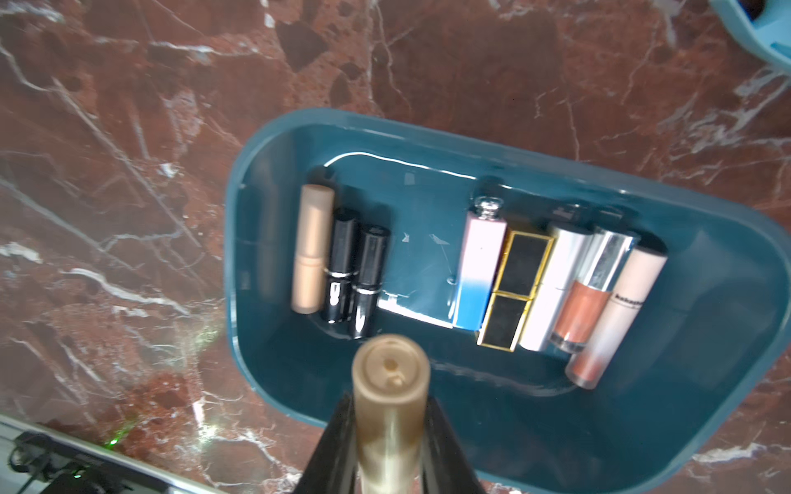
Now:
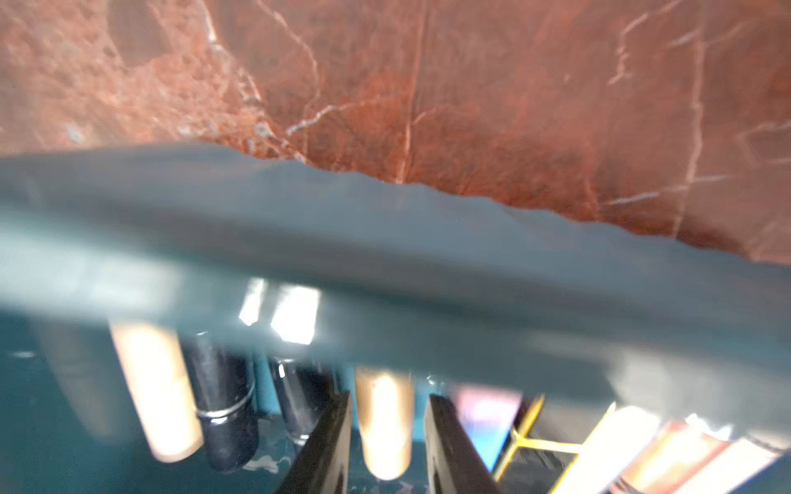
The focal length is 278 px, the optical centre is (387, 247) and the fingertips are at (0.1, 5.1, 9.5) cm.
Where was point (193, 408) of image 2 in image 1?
[325, 268]
